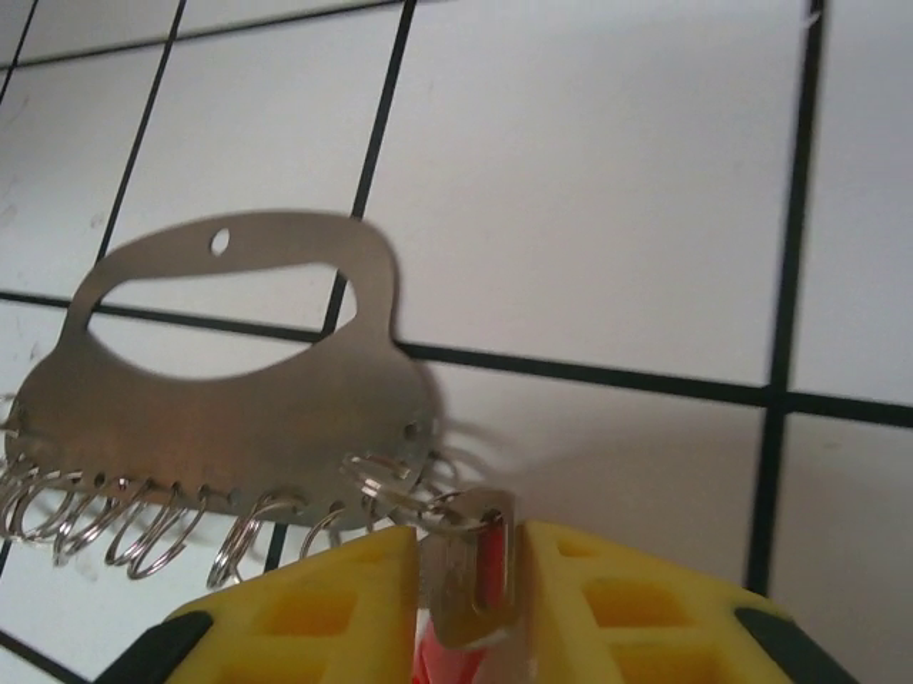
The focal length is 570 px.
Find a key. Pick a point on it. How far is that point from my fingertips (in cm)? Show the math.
Where the fingertips would meet: at (468, 555), depth ≈ 9.3 cm
Key: at (471, 577), depth ≈ 10.3 cm
Ahead = object depth − fingertip depth = 10.3 − 9.3 = 1.0 cm
Right of the fingertips ≈ 0.1 cm
Down from the fingertips ≈ 0.8 cm
Distance = √(ahead² + right² + down²) = √(1.0² + 0.1² + 0.8²) = 1.3 cm
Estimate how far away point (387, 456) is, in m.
0.125
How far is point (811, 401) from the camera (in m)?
0.097
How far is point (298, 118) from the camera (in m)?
0.164
